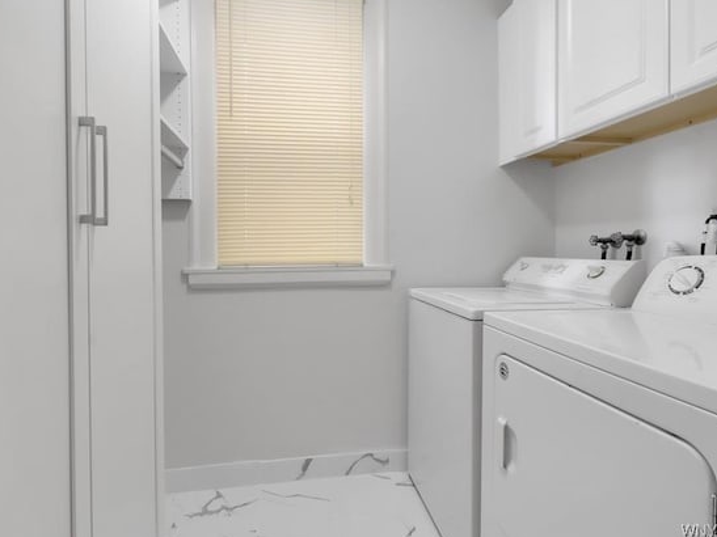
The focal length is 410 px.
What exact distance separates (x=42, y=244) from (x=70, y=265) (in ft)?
0.34

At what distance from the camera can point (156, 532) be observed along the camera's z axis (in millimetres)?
1246

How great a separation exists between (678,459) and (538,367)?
0.34 metres

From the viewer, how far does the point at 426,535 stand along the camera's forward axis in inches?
60.6

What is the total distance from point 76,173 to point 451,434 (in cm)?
129

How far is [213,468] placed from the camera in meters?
1.82

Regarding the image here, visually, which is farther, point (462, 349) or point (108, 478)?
point (462, 349)

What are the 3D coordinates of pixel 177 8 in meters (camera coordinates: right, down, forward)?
(-0.74, -1.06, 1.65)

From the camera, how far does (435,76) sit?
1.97 m

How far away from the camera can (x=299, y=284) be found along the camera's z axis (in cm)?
189

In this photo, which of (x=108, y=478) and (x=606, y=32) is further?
(x=606, y=32)

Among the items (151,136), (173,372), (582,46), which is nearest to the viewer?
(151,136)

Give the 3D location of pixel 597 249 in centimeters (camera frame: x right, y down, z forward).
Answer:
(99, -8, 177)

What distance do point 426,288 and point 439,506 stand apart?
0.87 meters

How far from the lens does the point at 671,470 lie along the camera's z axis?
0.62 meters

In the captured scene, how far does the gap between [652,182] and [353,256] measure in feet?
3.86

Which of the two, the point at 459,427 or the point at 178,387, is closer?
the point at 459,427

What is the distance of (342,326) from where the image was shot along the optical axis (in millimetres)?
1933

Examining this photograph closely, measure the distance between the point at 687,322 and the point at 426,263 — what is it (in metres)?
1.06

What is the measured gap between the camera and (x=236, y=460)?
1.85m

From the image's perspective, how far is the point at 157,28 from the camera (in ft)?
3.97

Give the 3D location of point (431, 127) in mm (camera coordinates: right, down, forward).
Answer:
(343, -666, 1975)

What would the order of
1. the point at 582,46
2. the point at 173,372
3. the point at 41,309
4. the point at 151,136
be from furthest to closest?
1. the point at 173,372
2. the point at 582,46
3. the point at 151,136
4. the point at 41,309
